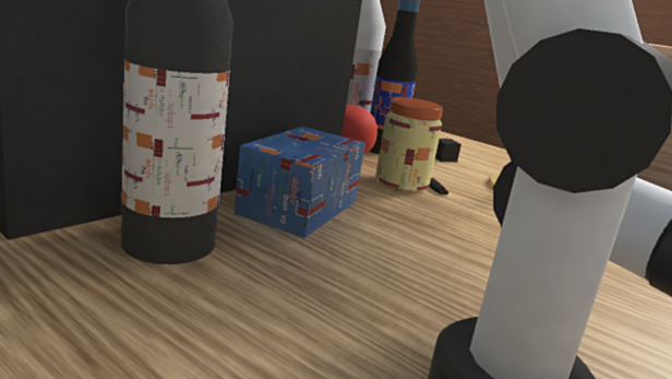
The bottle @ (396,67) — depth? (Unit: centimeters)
75.0 cm
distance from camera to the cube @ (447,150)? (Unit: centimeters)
80.4 cm
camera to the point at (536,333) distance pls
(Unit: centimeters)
26.2 cm
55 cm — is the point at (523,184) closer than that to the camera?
yes
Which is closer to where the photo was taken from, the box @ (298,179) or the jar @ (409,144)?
the box
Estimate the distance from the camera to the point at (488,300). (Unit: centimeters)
28.3 cm
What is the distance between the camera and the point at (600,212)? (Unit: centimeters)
23.9 cm
